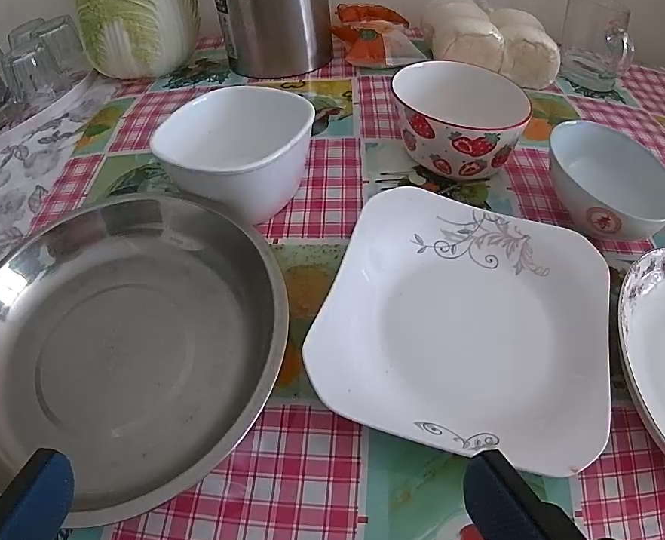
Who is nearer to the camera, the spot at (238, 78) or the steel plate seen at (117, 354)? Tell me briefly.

It's the steel plate seen at (117, 354).

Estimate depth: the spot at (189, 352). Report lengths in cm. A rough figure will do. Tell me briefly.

27 centimeters.

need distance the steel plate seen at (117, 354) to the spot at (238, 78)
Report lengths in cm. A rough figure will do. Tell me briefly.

Best guess: 36 centimeters.

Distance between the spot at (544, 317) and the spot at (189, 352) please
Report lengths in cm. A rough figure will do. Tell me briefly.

That's roughly 22 centimeters.

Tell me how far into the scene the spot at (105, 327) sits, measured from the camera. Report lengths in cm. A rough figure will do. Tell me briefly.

About 28 centimeters.

